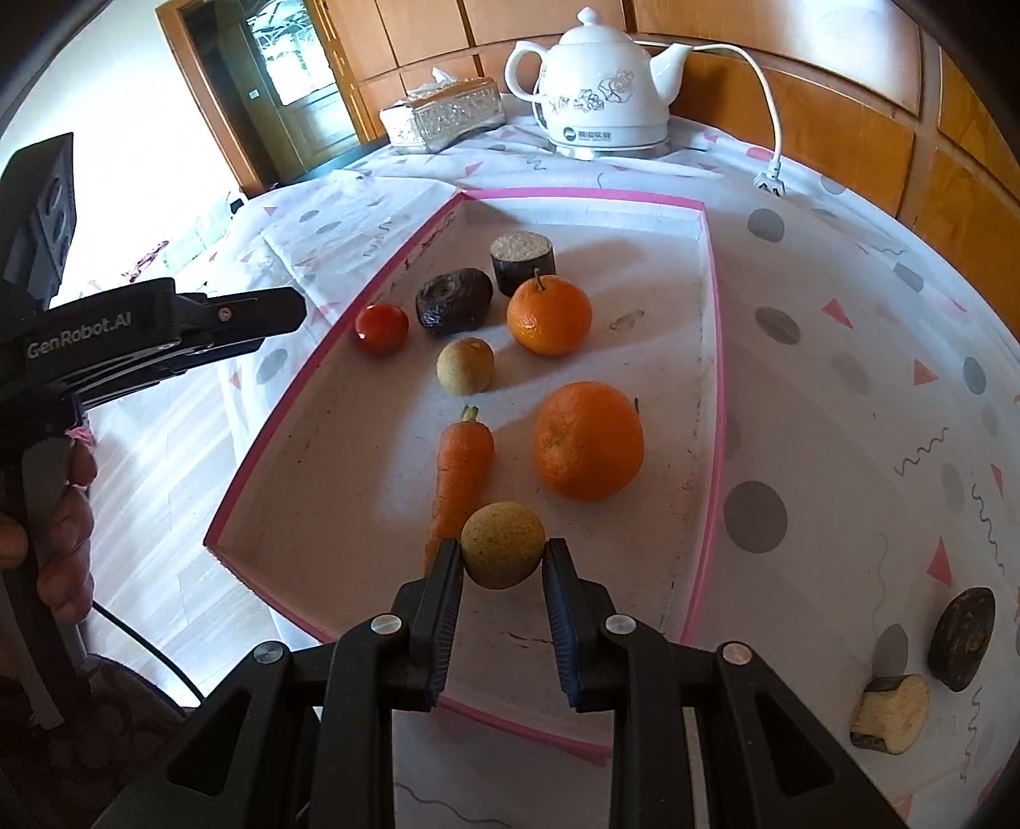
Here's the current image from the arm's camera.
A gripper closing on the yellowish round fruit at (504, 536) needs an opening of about 0.025 m.
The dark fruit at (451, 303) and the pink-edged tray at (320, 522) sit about 0.123 m from each other.
